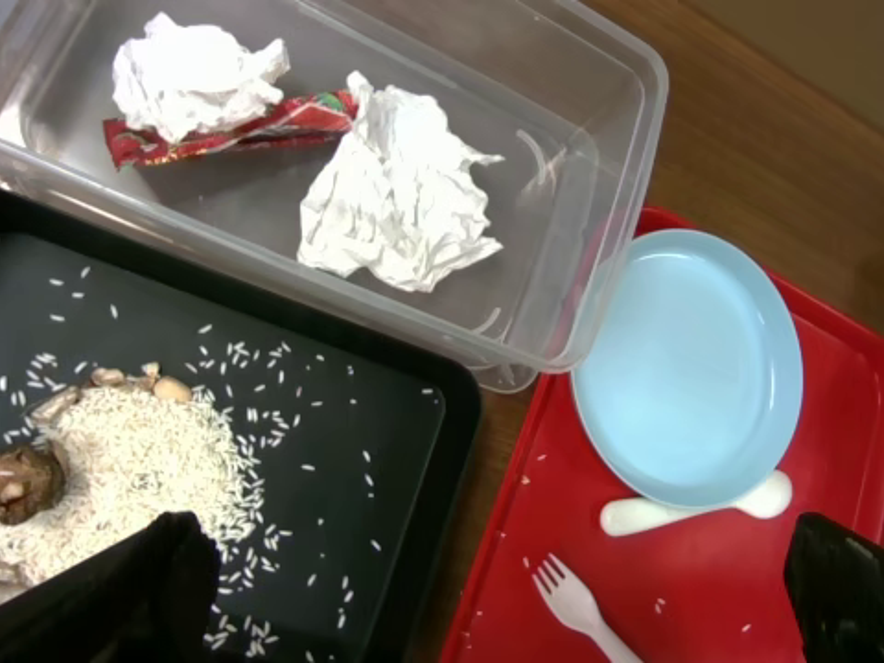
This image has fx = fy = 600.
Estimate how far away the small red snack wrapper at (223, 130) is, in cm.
29.9
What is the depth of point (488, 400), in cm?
36.7
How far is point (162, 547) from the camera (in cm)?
8.2
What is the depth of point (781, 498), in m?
0.419
